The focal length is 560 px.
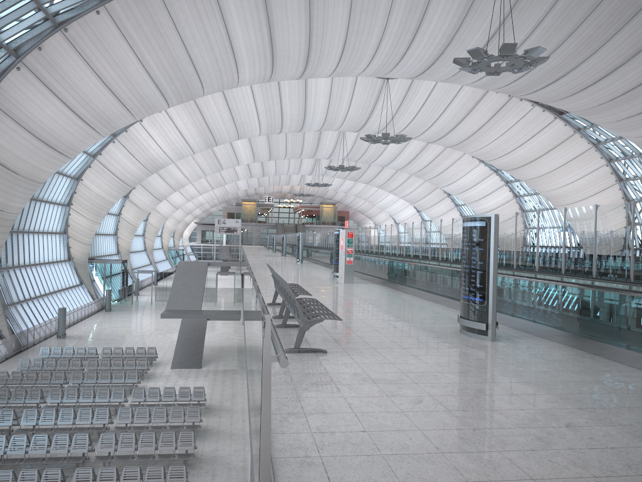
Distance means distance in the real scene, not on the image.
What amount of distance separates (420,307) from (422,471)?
357 inches

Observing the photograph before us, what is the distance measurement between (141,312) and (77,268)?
6.70m

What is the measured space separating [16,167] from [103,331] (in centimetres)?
1312

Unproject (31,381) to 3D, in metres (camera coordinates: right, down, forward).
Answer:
(-11.47, 5.55, 22.03)

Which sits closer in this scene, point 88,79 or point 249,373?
point 249,373

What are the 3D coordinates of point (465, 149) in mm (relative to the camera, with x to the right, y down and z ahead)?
(13950, -8866, 53668)

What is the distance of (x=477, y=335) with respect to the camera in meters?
8.43

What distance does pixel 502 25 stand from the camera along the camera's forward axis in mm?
28769

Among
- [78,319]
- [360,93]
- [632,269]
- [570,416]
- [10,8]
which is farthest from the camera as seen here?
[360,93]

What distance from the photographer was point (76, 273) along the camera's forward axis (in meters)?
46.7

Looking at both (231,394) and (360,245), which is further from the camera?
(360,245)

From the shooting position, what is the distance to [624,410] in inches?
193

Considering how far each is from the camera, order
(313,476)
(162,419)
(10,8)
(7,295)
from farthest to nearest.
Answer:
1. (7,295)
2. (10,8)
3. (162,419)
4. (313,476)

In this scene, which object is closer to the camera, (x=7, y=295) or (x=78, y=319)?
(x=7, y=295)

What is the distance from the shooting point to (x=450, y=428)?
14.0ft

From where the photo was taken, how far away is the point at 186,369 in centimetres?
2696

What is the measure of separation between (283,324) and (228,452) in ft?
30.9

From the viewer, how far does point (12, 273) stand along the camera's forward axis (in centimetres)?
3438

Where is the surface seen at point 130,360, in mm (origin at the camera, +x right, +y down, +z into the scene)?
(-8607, 5402, 25149)

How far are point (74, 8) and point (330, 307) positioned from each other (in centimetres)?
1912

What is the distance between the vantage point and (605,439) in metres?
4.13

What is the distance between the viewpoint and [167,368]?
2697cm

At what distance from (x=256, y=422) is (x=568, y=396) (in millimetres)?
3583
